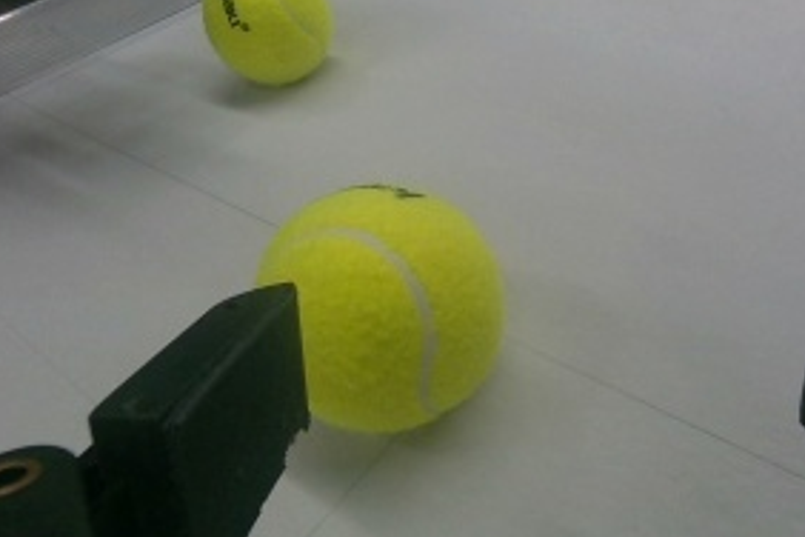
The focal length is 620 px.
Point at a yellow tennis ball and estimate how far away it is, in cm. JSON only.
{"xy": [381, 252], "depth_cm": 14.5}
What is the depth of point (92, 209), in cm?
28.3
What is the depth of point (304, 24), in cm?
31.9
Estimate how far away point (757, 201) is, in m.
0.233
